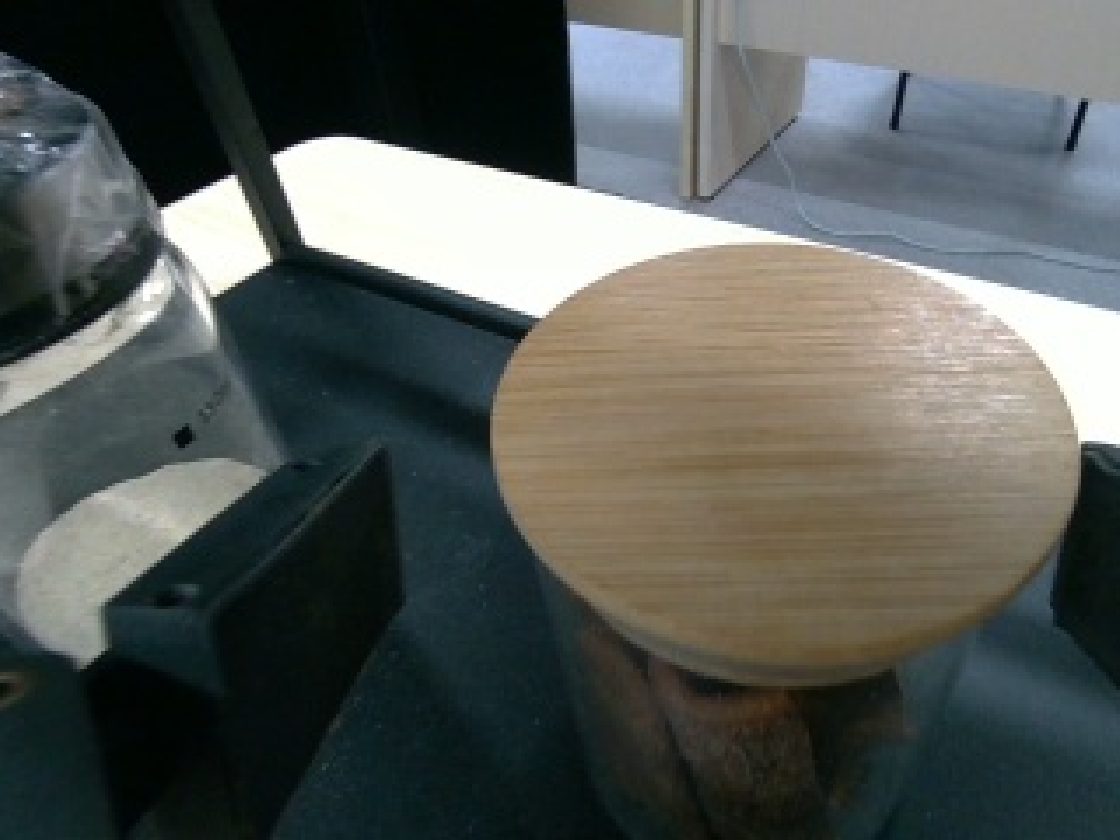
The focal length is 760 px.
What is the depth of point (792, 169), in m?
1.797
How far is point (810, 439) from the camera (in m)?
0.085
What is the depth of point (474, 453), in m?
0.207
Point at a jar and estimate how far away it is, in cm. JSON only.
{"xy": [96, 439], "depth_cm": 11.3}
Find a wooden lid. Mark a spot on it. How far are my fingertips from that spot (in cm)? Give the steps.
Where the fingertips would meet: at (713, 465), depth ≈ 11.2 cm
Wooden lid: at (785, 435), depth ≈ 8.6 cm
Forward = object depth - fingertip depth = 8.6 - 11.2 = -2.6 cm
Right of the fingertips ≈ 0.6 cm
Down from the fingertips ≈ -0.5 cm
Distance = sqrt(forward^2 + right^2 + down^2) = sqrt((-2.6)^2 + 0.6^2 + (-0.5)^2) = 2.7 cm
